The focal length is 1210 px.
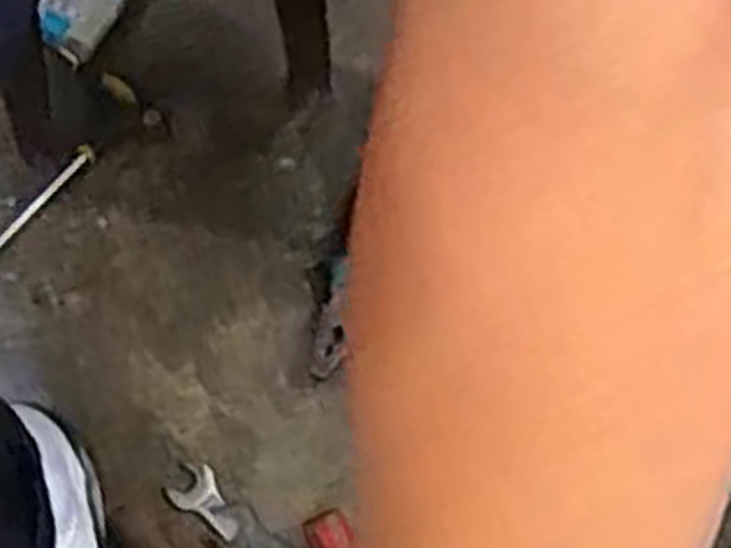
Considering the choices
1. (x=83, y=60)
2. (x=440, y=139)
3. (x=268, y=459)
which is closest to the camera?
(x=440, y=139)

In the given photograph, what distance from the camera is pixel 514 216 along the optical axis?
181 mm

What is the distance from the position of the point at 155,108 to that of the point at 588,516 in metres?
0.67

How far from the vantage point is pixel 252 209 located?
810 mm

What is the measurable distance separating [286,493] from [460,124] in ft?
1.88

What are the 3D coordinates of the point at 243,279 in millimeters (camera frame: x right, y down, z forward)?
(-80, 4, 789)

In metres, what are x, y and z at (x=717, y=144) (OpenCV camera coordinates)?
(0.052, -0.019, 0.187)

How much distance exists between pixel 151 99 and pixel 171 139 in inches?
1.41

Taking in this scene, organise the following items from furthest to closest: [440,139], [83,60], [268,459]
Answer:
[83,60]
[268,459]
[440,139]

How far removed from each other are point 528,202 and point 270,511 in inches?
22.50

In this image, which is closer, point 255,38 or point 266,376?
point 266,376

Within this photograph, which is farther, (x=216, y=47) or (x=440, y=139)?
(x=216, y=47)

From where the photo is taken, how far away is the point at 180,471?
73.5 cm

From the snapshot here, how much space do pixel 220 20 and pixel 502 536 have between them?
0.70m

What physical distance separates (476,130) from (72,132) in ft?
2.25

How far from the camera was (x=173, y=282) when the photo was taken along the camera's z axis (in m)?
0.79

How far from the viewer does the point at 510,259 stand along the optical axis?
18.4 cm

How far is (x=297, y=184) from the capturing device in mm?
816

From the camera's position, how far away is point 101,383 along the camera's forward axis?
29.99 inches

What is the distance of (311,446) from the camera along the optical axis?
747mm

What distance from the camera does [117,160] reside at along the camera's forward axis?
2.723ft

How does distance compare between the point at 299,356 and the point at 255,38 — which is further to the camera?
the point at 255,38

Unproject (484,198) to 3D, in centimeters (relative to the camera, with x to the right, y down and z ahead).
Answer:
(1.7, -1.1, 18.3)
